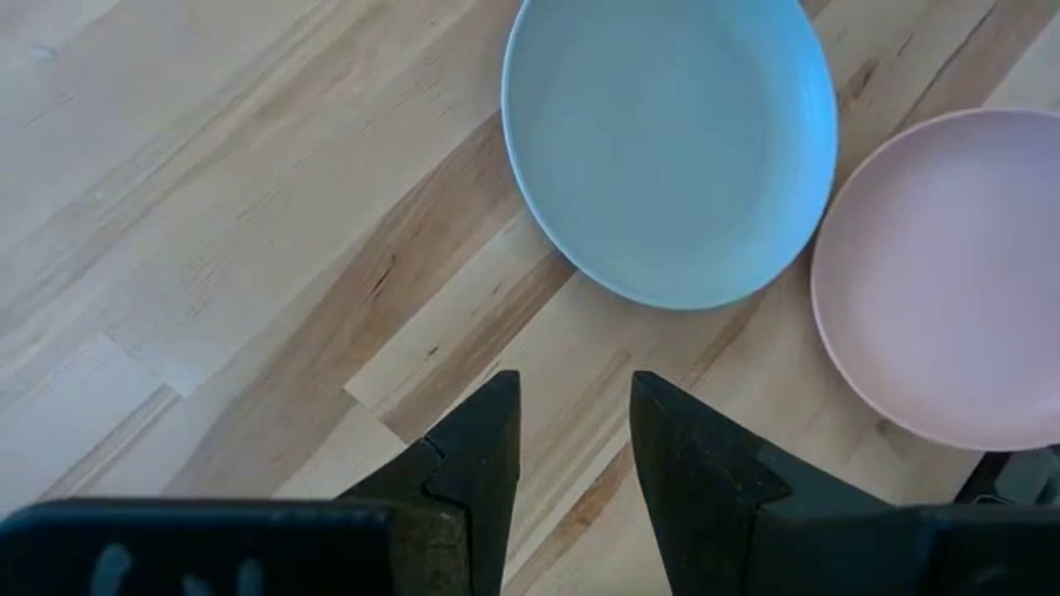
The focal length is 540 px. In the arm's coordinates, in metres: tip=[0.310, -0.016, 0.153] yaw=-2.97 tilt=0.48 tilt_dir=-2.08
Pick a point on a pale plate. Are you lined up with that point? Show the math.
Pale plate: pixel (673, 141)
Spot straight below the gripper: (452, 348)
Error right in the picture ≈ 0.123 m
Error up in the picture ≈ 0.113 m
Picture right, in the arm's axes = (cos(yaw), sin(yaw)) = (cos(-2.97), sin(-2.97)) = (-0.985, -0.171)
Picture up, in the arm's axes = (-sin(yaw), cos(yaw)) = (0.171, -0.985)
Move = error right * picture right + error up * picture up = 0.123 * (-0.985, -0.171) + 0.113 * (0.171, -0.985) = (-0.102, -0.132) m
Goal = tip + move = (0.310, -0.016) + (-0.102, -0.132) = (0.208, -0.148) m
Length of the move = sqrt((-0.102)^2 + (-0.132)^2) = 0.167 m
Lined up (within 0.02 m)? 0.167 >= 0.02, so no
